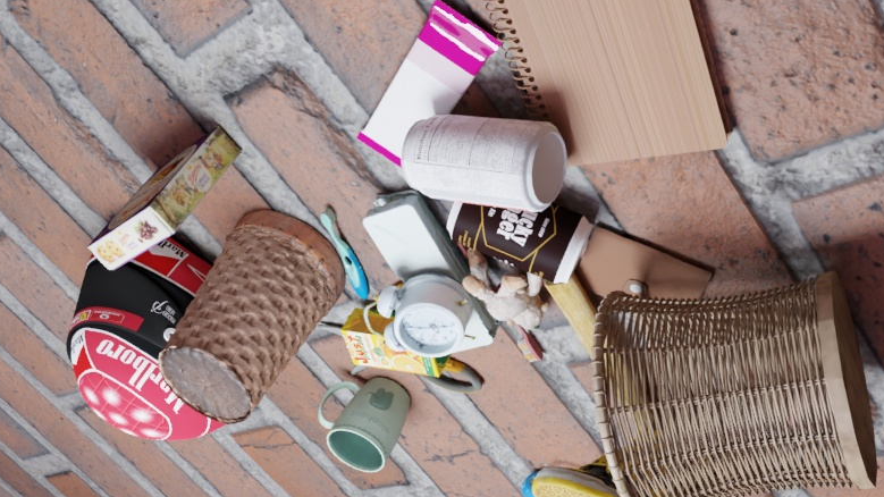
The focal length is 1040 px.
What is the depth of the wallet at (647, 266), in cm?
103.0
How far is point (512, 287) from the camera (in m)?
1.049
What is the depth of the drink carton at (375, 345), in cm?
122.4
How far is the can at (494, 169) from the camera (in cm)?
93.9
